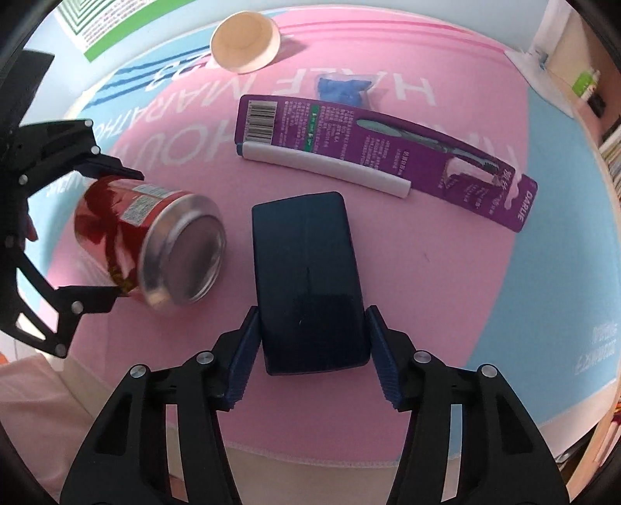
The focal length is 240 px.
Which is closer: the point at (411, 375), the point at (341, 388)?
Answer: The point at (411, 375).
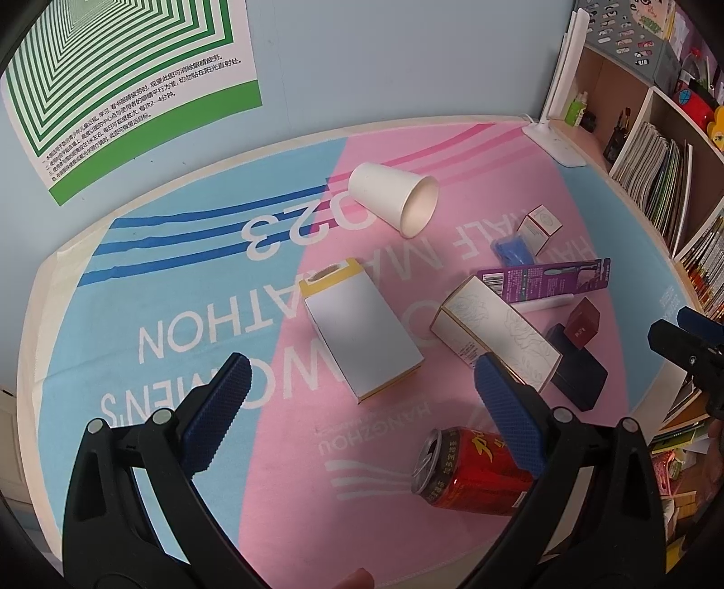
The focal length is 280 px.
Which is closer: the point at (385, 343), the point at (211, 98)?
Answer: The point at (385, 343).
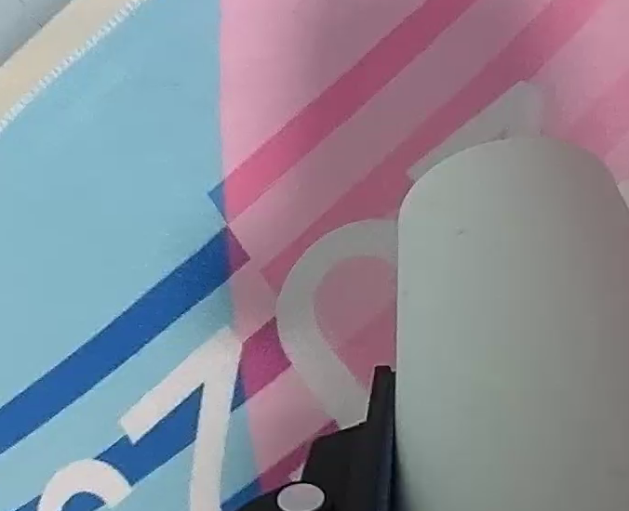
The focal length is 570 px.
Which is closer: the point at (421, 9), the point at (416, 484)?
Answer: The point at (416, 484).
